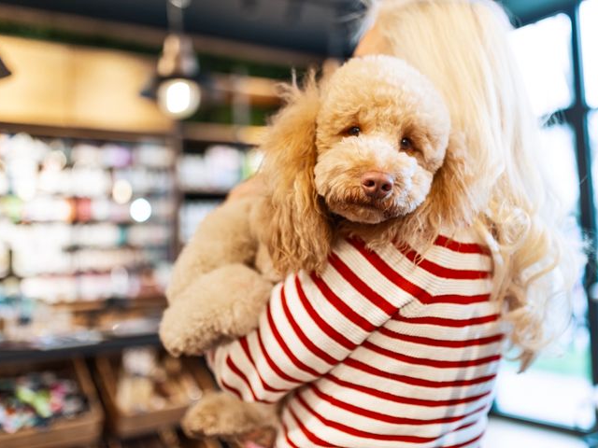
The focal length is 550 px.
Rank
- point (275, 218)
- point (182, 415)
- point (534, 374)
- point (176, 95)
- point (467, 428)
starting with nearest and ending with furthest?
1. point (275, 218)
2. point (467, 428)
3. point (182, 415)
4. point (176, 95)
5. point (534, 374)

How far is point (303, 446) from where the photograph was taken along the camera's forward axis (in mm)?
877

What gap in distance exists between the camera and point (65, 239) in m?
4.77

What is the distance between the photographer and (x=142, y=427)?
254 cm

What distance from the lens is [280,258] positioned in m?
0.82

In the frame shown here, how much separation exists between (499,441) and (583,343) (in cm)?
114

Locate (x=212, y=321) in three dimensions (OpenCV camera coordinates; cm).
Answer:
(-14, 16, 87)

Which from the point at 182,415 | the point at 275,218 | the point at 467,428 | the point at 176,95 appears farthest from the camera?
the point at 176,95

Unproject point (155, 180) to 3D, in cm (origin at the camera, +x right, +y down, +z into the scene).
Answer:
(-136, -41, 524)

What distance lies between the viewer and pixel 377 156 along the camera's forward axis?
705mm

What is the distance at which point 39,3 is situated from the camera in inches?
184

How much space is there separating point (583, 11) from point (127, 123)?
13.4 feet

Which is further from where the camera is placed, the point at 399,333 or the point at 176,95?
the point at 176,95

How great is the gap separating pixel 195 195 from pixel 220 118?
3.04 ft

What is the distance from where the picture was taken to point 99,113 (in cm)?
498

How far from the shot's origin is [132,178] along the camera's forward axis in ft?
16.8

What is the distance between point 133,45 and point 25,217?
1.95 metres

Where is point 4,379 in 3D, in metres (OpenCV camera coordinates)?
(-1.32, 0.70, 2.48)

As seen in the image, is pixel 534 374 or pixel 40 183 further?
pixel 534 374

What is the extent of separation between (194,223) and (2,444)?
3410 mm

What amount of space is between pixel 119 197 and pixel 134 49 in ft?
4.90

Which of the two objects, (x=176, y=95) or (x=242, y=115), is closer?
(x=176, y=95)

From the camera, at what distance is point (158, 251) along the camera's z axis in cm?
522
